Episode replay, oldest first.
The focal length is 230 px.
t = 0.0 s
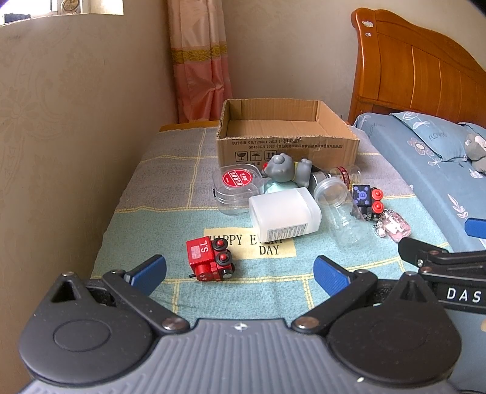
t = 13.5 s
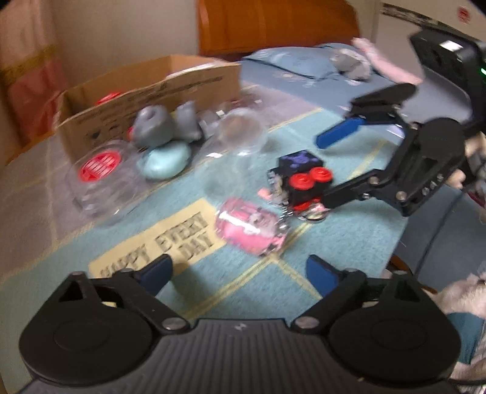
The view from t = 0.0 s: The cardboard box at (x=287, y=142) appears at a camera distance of 35.5 centimetres.
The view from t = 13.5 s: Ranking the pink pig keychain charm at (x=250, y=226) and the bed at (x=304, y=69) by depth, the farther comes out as the bed.
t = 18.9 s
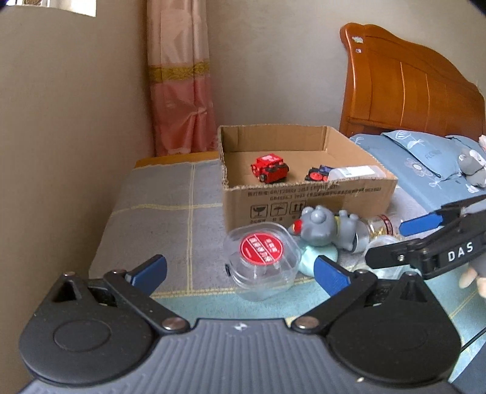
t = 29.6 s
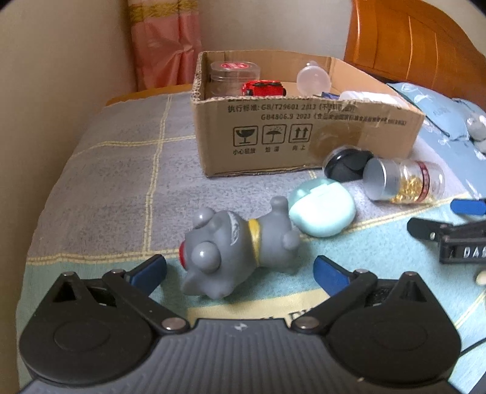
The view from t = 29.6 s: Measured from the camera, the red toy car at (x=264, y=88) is 25.6 centimetres away.
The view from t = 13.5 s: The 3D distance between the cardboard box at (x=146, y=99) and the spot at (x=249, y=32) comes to 111.0 centimetres.
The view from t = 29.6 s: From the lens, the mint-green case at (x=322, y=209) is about 16.2 centimetres away.
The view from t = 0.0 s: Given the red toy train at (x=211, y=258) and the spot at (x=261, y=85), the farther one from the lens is the spot at (x=261, y=85).
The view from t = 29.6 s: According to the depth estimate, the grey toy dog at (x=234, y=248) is 11.5 centimetres from the camera.
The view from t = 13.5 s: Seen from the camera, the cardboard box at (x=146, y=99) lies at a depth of 22.0 centimetres.
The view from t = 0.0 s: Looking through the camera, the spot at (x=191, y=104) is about 88.9 centimetres away.
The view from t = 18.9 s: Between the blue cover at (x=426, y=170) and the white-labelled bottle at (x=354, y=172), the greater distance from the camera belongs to the blue cover.
